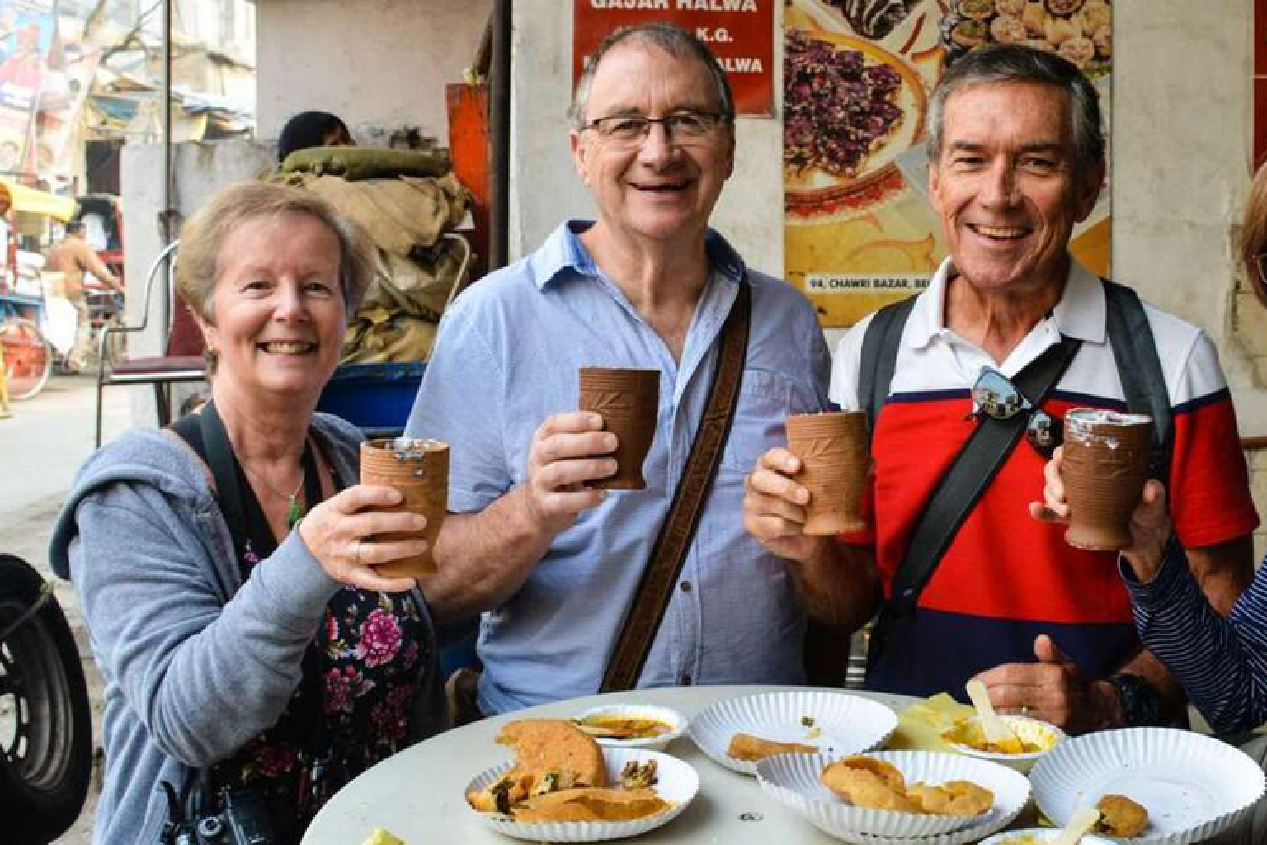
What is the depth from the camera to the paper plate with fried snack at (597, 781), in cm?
201.6
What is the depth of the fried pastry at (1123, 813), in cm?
189.0
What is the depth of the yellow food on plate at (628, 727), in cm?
230.1
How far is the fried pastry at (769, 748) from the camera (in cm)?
216.8
